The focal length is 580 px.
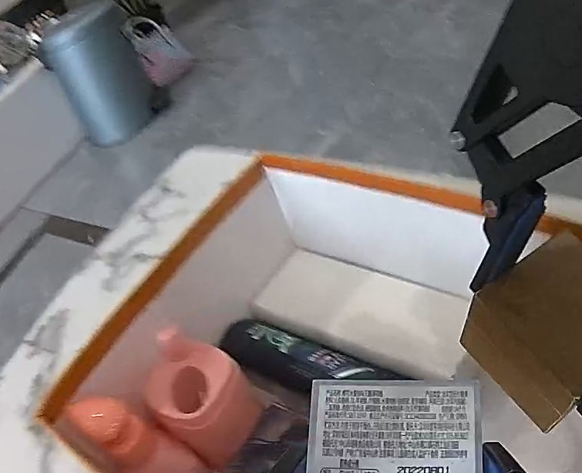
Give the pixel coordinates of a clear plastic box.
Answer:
(394,468)

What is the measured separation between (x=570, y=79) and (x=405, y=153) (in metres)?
1.11

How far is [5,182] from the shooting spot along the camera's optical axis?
1597 millimetres

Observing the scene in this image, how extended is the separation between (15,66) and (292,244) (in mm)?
1636

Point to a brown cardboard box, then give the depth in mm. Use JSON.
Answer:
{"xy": [553, 332], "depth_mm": 188}

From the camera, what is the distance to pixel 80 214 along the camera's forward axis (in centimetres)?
148.2

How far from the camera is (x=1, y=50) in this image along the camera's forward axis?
64.71 inches

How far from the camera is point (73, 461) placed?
0.39 meters

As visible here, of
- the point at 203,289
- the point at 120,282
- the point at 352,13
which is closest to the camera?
the point at 203,289

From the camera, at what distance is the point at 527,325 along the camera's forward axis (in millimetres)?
193

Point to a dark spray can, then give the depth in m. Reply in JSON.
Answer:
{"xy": [308, 353], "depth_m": 0.360}

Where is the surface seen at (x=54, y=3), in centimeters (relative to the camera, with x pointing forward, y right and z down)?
(184.2, -88.1, -85.2)

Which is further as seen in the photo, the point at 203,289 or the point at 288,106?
the point at 288,106

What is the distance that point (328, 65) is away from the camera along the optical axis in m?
1.66

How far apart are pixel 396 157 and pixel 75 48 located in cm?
96.5

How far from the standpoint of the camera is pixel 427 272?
365 mm

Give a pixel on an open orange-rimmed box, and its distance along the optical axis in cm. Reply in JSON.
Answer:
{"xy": [153, 284], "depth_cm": 34.3}

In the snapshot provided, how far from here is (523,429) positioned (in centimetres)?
30.2

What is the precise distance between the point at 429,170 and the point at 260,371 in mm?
895

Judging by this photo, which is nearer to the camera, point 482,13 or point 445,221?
point 445,221

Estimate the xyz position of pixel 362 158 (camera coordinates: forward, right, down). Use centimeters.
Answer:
(127.0, 15.5, -17.4)

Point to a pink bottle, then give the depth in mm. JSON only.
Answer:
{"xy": [184, 414], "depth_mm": 311}
